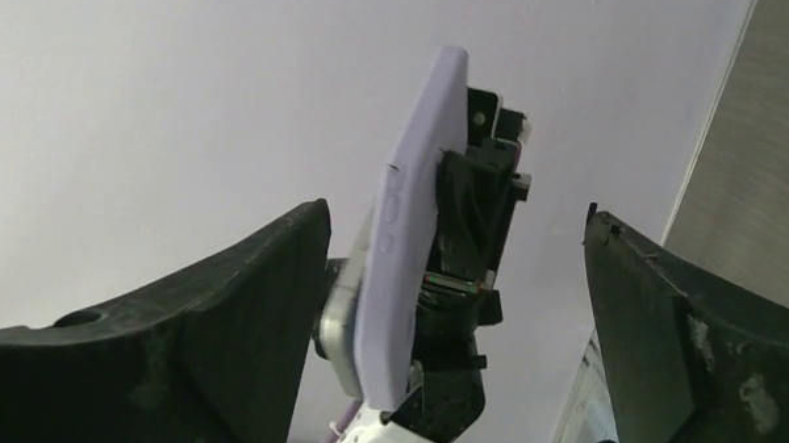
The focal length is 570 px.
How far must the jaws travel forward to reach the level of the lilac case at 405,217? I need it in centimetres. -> Approx. 2.7 centimetres.
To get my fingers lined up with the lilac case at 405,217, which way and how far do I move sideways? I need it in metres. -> Left: 0.018 metres.
